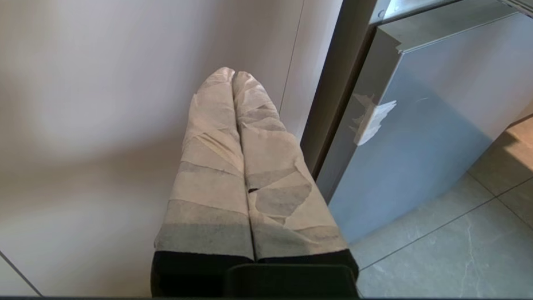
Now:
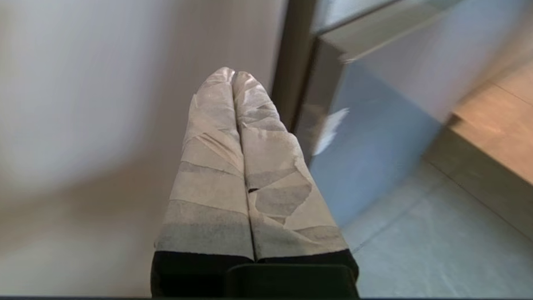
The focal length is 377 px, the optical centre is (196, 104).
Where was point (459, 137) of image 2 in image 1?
[513, 158]
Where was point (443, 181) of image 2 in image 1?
[489, 200]
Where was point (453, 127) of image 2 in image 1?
[506, 147]
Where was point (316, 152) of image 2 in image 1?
[359, 143]
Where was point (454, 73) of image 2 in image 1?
[514, 84]
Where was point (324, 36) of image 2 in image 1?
[383, 27]
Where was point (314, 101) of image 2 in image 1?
[362, 91]
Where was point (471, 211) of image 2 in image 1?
[517, 235]
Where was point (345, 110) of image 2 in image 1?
[394, 103]
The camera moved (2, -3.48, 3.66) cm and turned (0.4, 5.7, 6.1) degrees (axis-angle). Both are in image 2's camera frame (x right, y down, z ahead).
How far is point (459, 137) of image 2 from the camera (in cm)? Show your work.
Match in image 1: (513, 158)
Lens distortion: too large to triangulate
Estimated depth ≈ 137.8 cm
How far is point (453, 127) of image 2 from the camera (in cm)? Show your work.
Match in image 1: (506, 147)
Lens distortion: too large to triangulate
Estimated depth ≈ 140.6 cm
